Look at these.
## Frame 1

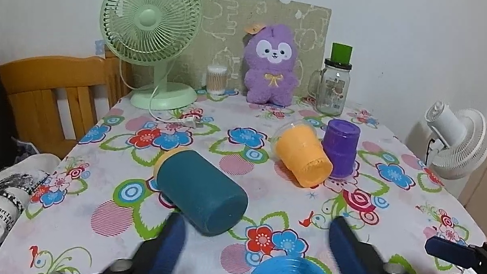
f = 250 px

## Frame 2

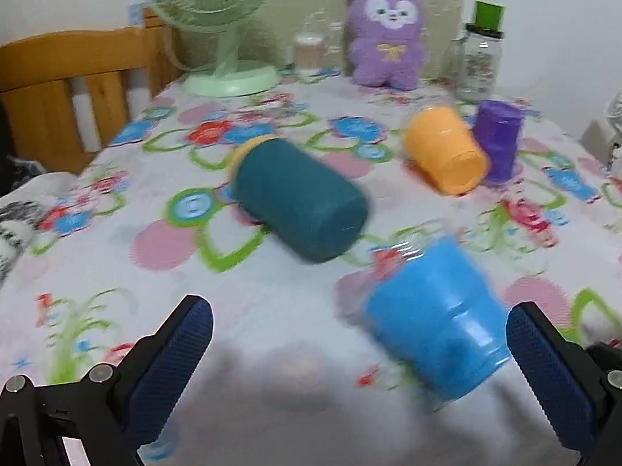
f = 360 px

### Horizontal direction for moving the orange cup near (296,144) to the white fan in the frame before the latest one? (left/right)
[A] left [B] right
B

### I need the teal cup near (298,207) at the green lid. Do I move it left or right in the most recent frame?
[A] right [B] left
A

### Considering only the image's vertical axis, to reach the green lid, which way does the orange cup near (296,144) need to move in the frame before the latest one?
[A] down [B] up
B

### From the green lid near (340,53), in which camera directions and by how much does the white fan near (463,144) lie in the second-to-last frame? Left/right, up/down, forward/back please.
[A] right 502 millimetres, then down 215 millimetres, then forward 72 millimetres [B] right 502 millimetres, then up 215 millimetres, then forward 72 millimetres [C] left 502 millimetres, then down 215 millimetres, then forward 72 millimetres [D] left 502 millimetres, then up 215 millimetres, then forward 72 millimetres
A

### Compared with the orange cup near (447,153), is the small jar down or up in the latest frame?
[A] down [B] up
B

